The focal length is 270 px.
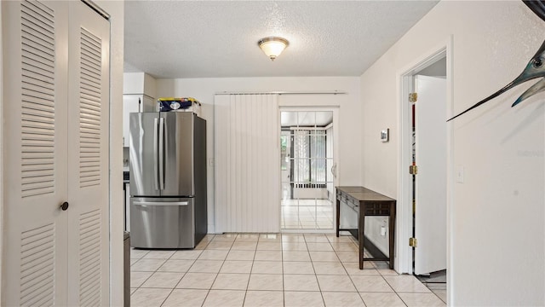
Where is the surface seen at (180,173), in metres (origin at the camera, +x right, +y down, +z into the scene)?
(-1.20, 0.26, 3.49)

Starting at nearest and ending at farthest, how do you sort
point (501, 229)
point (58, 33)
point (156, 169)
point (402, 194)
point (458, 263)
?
point (58, 33) → point (501, 229) → point (458, 263) → point (402, 194) → point (156, 169)

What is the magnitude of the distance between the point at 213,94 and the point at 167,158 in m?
1.36

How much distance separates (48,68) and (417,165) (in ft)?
9.77

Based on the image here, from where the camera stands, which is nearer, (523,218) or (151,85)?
(523,218)

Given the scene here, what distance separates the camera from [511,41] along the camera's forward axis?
57.8 inches

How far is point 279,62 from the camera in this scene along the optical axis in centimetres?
357

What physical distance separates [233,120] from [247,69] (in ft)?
2.66

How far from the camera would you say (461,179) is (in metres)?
1.86

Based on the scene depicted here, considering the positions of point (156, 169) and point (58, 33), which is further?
point (156, 169)

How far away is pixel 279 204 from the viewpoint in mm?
4184

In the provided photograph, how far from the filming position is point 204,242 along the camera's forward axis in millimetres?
3854

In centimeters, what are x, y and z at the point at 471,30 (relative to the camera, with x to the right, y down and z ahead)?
(130, -81, 176)

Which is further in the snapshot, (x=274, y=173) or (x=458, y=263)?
(x=274, y=173)

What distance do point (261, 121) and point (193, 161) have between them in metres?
1.23

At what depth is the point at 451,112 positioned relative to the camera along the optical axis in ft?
6.41

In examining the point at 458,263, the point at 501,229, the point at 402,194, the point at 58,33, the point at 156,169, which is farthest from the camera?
the point at 156,169

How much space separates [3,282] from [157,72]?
3.46 m

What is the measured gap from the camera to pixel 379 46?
3.01m

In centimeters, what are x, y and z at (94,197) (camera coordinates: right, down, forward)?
(-102, 25, 154)

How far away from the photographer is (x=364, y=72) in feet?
13.0

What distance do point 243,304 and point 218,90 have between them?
122 inches

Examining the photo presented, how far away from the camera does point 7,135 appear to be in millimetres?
1051
